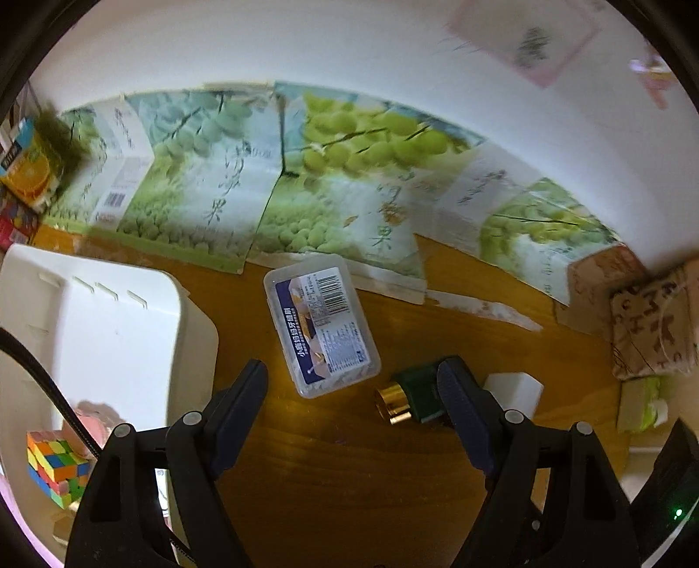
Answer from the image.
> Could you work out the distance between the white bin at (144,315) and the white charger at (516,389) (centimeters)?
30.4cm
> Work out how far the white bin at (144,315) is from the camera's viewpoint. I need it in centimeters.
17.6cm
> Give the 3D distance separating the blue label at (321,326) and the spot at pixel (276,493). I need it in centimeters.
14.3cm
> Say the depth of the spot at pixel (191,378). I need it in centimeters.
12.3cm
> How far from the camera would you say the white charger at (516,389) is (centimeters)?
16.8cm
